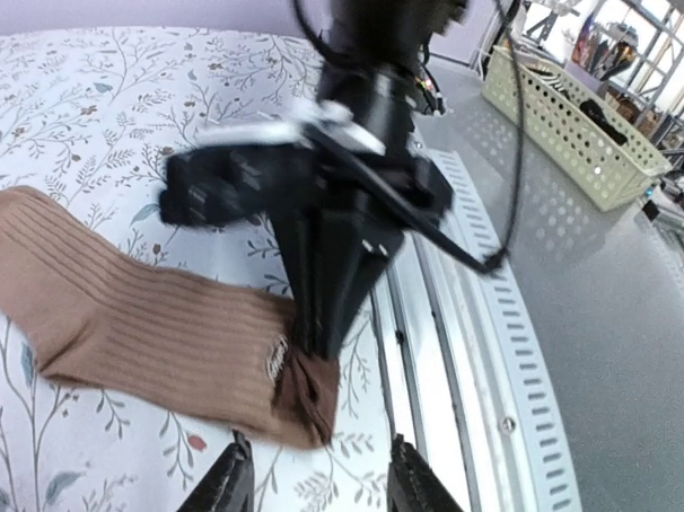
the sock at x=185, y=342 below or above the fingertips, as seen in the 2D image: above
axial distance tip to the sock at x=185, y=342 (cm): 9.4
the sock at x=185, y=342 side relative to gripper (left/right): left
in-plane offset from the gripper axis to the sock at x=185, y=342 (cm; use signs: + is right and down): (-7.2, 3.4)
